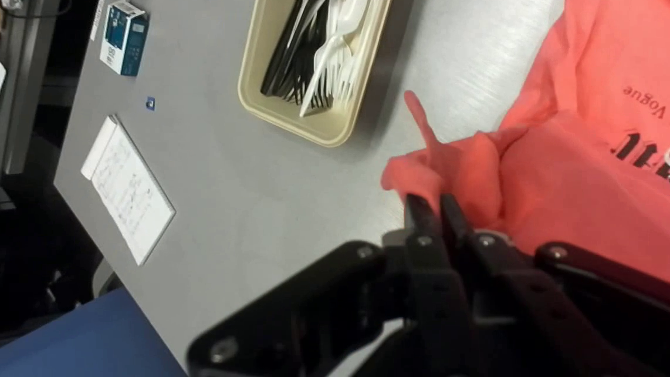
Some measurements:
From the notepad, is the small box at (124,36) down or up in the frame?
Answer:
up
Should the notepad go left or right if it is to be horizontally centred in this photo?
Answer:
right
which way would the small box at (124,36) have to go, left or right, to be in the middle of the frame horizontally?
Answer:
right
